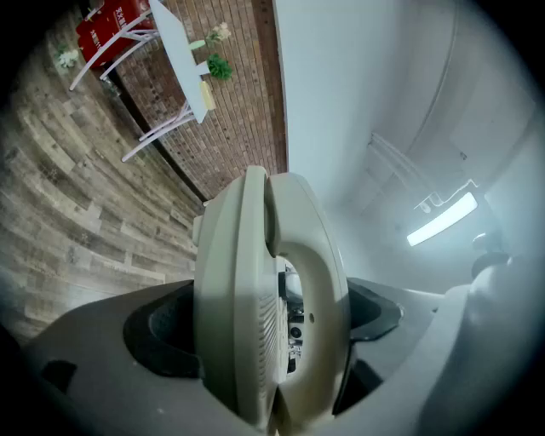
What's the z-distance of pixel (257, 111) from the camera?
Roughly 1.089 m from the viewpoint.
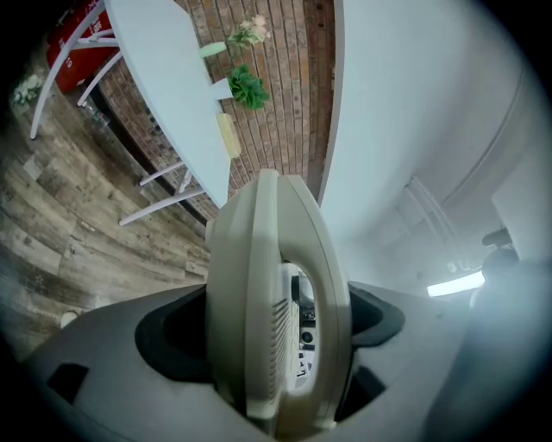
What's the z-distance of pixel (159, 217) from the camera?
Roughly 0.847 m from the viewpoint.
